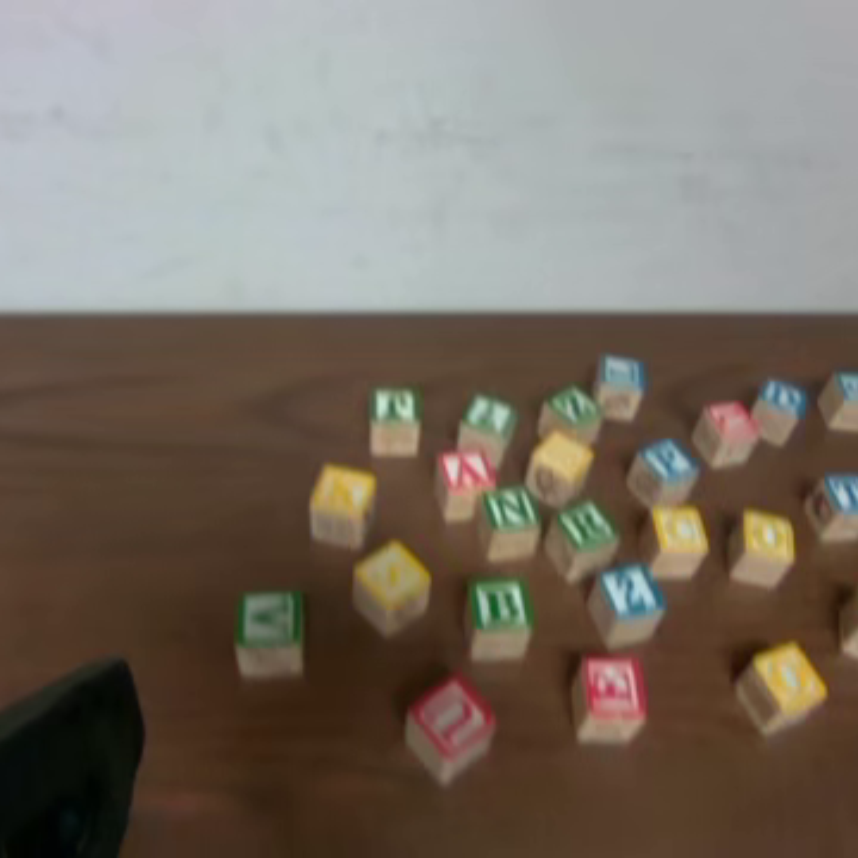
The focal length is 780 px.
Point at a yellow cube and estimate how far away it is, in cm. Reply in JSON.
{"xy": [344, 487], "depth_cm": 43.8}
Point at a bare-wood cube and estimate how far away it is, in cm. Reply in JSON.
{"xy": [725, 437], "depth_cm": 51.7}
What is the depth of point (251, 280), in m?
0.56
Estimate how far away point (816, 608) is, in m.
0.47
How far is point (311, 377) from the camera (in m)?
0.54
